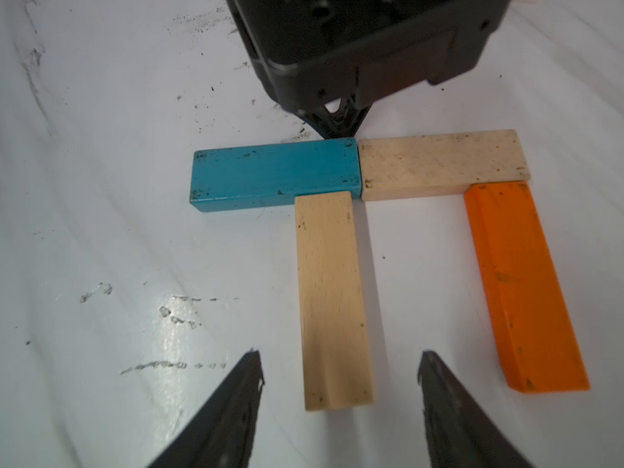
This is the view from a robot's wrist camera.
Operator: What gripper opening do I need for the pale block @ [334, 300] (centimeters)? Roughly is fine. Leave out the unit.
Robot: 3
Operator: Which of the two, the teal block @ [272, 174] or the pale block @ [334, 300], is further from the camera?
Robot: teal block
